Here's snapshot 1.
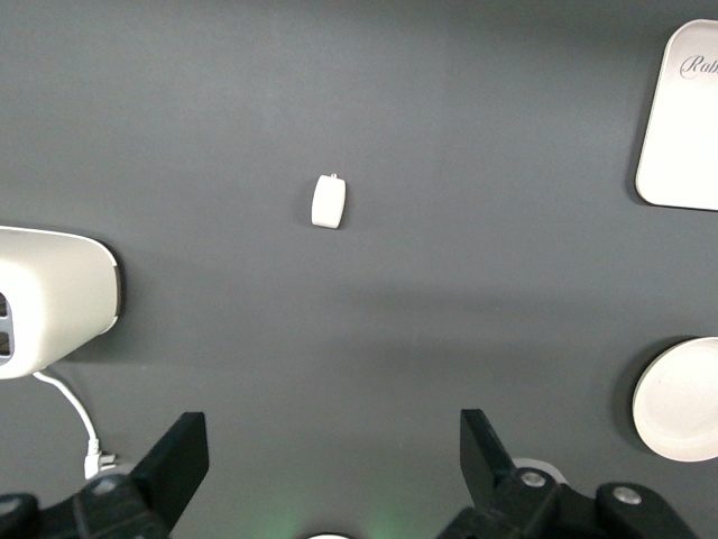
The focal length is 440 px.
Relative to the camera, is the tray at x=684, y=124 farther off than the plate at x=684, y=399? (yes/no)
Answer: no
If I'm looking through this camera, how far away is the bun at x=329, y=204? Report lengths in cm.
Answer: I'd say 53.5 centimetres.
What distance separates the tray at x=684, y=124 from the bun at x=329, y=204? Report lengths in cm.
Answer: About 46.5 centimetres.
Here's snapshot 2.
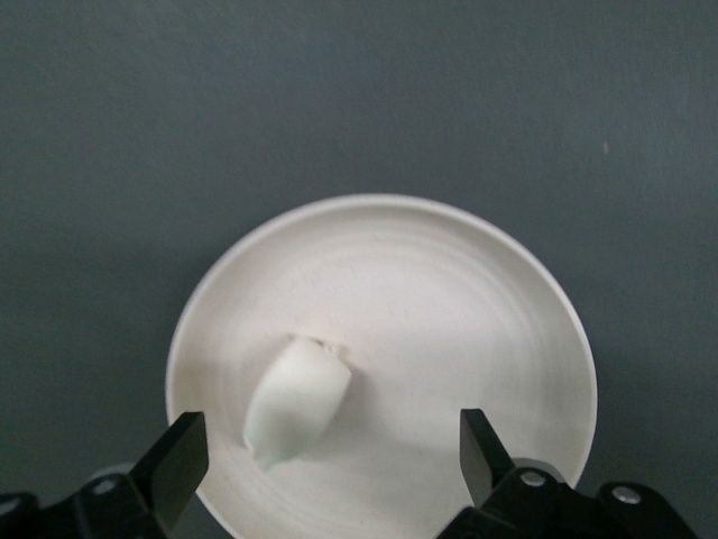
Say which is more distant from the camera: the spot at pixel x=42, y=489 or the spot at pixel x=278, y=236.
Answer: The spot at pixel x=42, y=489, by depth.
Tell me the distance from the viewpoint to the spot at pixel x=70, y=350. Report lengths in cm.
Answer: 23.6 centimetres or so.
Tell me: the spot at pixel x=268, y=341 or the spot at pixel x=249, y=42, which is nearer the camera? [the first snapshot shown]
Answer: The closer one is the spot at pixel x=249, y=42.
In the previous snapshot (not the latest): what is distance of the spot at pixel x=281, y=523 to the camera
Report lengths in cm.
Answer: Its depth is about 67.9 centimetres.
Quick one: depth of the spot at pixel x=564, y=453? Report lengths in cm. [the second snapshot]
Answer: Maybe 20.2 centimetres.
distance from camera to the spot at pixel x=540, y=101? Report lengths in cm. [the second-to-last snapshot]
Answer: 54.5 centimetres.
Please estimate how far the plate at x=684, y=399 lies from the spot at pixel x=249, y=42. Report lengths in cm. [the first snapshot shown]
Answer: approx 78.2 centimetres
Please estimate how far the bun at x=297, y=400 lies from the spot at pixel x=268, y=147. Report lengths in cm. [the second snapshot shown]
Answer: Straight line: 12.7 centimetres.
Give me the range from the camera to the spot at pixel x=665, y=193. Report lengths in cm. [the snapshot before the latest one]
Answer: Somewhere near 57.0 centimetres.
